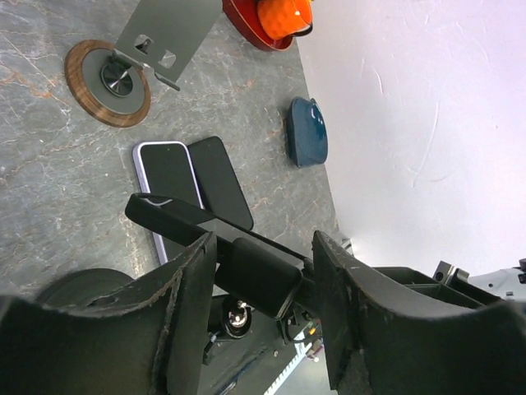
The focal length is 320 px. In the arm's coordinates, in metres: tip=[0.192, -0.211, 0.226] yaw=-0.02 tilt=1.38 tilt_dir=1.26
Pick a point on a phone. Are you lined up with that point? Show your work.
Phone: at (169, 171)
Where the gripper would land if lowered straight down: (239, 242)
Gap right in the image: about 0.098 m (measured in the arm's xy plane; from this camera angle, the point appears left of the landing spot)
Gap up in the image: about 0.126 m
Image right, in the arm's axes = (cos(yaw), sin(yaw)) = (cos(-0.02), sin(-0.02)) = (1.000, -0.020)
Image up, in the arm's axes = (-sin(yaw), cos(yaw)) = (0.020, 1.000)
Move = gap right * image right + gap up * image up = 0.098 * (1.000, -0.020) + 0.126 * (0.020, 1.000) = (0.101, 0.124) m
Target = tip + move = (0.192, -0.211) + (0.101, 0.124) = (0.293, -0.087) m
Length of the move = sqrt(0.101^2 + 0.124^2) = 0.160 m
Lined up (within 0.02 m)? 0.160 >= 0.02, so no
